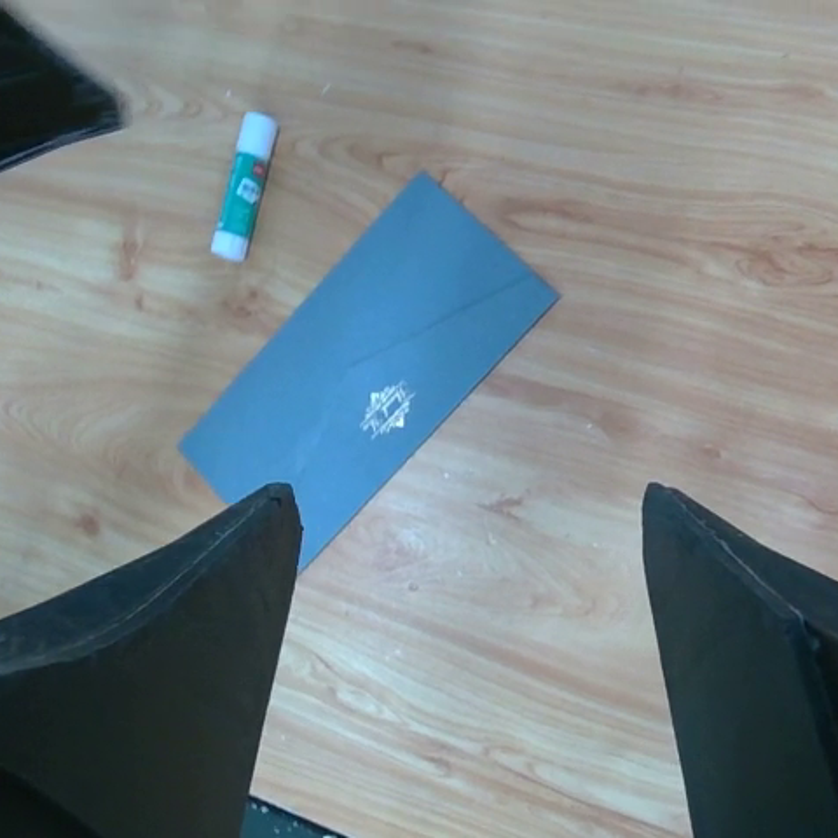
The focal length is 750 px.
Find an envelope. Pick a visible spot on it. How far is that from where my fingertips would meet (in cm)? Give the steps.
Where the fingertips would meet: pixel (438, 505), depth ≈ 14.9 cm
Envelope: pixel (397, 336), depth ≈ 42.4 cm
Ahead = object depth - fingertip depth = 42.4 - 14.9 = 27.5 cm
Right of the fingertips ≈ -3.5 cm
Down from the fingertips ≈ -6.2 cm
Straight-line distance = √(ahead² + right² + down²) = √(27.5² + (-3.5)² + (-6.2)²) = 28.4 cm
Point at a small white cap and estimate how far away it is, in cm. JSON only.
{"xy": [257, 126], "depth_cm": 43.5}
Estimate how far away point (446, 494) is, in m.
0.415
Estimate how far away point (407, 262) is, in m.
0.425
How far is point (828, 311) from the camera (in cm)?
37.5
